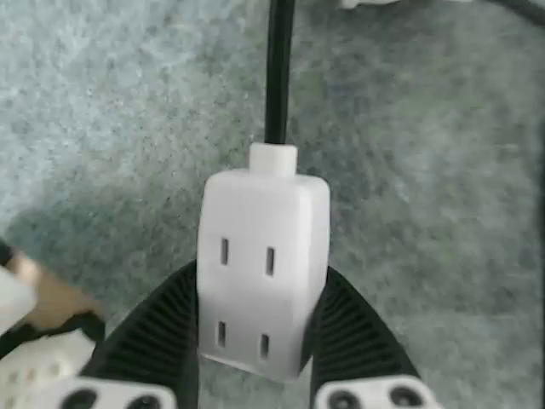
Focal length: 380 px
1. Guess how far the surface at x=220, y=32 is from the lens.
12.6 cm
2. Tell me the distance between the camera and the outlet socket at x=265, y=221.
9.9 cm
3. What is the depth value of the surface at x=103, y=188?
13.6 cm
